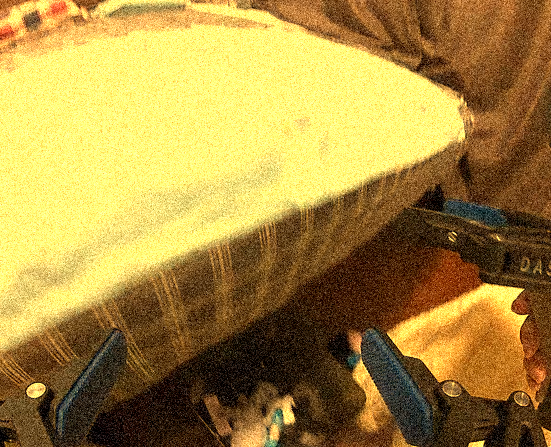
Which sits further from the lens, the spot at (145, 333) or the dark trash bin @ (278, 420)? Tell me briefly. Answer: The dark trash bin @ (278, 420).
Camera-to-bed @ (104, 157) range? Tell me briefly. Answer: The camera is 15.9 centimetres from the bed @ (104, 157).
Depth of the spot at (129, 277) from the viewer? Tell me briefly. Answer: I'd estimate 14.6 centimetres.
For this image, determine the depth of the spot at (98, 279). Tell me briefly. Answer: Estimated at 13.5 centimetres.
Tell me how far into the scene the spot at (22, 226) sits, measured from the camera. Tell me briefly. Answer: Somewhere near 11.4 centimetres.
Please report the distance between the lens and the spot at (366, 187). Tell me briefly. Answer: Approximately 27.6 centimetres.
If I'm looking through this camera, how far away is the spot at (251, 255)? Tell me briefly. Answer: 20.7 centimetres or so.
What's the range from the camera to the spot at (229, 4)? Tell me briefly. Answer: I'd say 134.6 centimetres.
